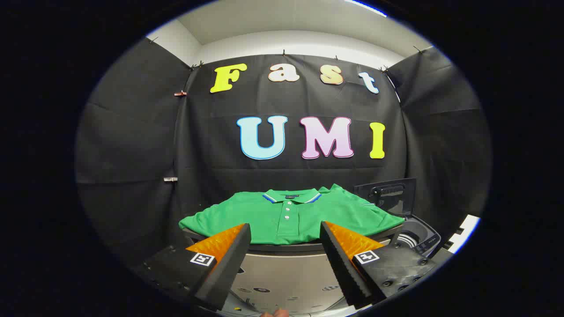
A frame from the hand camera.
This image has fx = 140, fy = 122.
Find the real distance, not the image one, between the green polo shirt at (290,215) and the point at (264,86). Give it in cm. Leave out the unit.
97.7

Is the green polo shirt at (290,215) less than 10 cm from the camera?
Nope

Range to the point at (347,111) (cm)? Leave out the unit.
89.9

Which sits in front relative to the camera, the point at (332,194) or the point at (260,112)?
point at (332,194)

How far back from the lens is the point at (250,107) (cm)? Leave out the unit.
88.3

Let me know the depth of the point at (313,224). Give it in cm. Leave out the unit.
22.2

